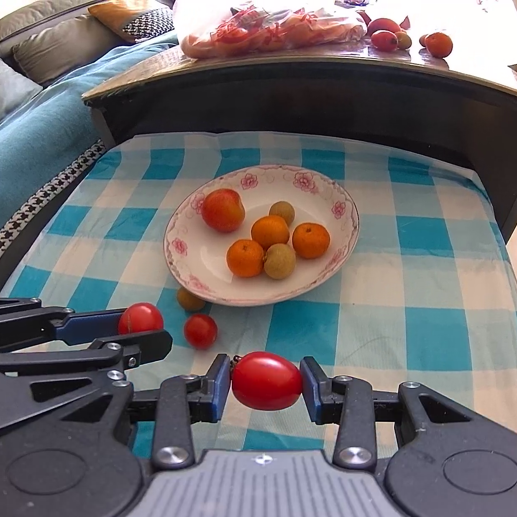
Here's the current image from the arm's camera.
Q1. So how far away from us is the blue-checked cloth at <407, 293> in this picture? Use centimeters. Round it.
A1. Roughly 25 centimeters from the viewpoint.

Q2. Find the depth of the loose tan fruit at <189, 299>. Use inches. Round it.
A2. Roughly 10 inches.

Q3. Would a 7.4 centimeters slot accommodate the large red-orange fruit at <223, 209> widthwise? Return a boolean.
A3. true

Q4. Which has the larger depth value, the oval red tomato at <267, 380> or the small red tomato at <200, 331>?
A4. The small red tomato, by depth.

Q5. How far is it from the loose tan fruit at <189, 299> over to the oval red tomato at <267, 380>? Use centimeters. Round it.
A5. Close to 16 centimeters.

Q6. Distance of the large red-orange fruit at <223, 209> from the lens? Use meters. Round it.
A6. Around 0.29 meters.

